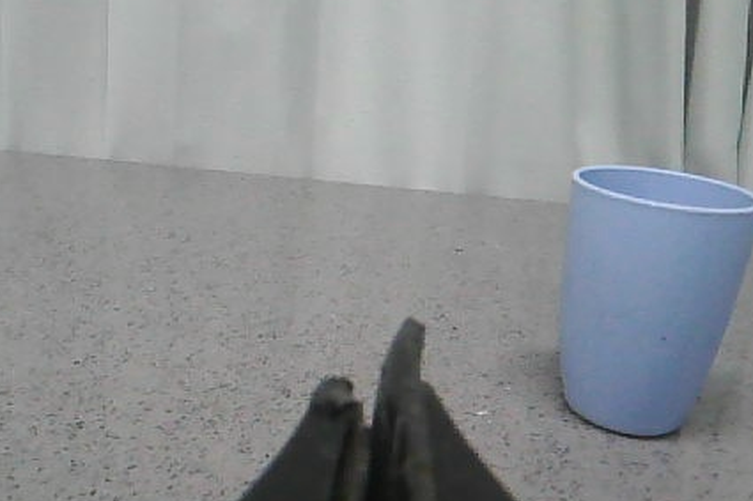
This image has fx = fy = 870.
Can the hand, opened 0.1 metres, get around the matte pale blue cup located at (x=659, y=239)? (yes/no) yes
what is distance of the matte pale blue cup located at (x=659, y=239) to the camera The depth of the matte pale blue cup located at (x=659, y=239) is 33.8 centimetres.
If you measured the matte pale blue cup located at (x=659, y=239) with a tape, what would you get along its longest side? The overall length of the matte pale blue cup located at (x=659, y=239) works out to 12.1 centimetres.
